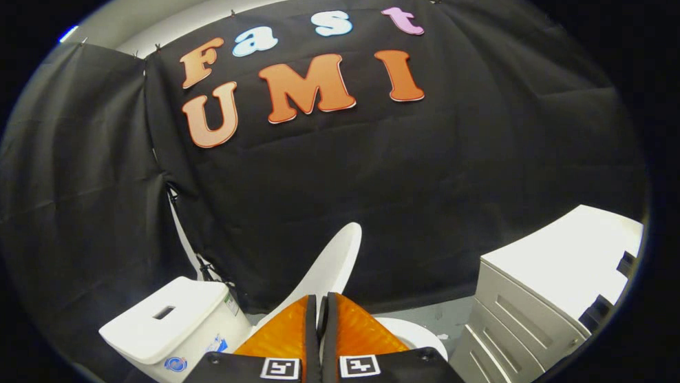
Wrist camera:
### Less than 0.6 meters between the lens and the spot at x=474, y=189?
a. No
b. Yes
a.

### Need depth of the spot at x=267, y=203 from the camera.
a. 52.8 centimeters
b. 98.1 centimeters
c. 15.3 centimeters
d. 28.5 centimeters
b.

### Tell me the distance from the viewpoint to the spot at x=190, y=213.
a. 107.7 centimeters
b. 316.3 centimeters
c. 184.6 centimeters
a.

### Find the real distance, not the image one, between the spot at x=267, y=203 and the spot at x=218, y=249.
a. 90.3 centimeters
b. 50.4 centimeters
b.

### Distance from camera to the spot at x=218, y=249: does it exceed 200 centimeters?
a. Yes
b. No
b.

